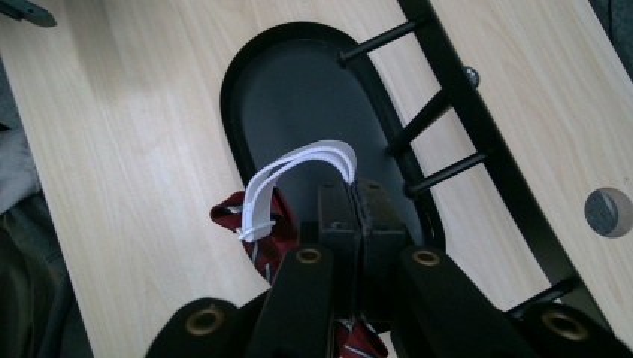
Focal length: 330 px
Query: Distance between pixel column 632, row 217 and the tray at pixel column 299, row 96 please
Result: 34.8 cm
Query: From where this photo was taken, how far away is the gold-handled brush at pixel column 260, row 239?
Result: The camera can't see the gold-handled brush from here.
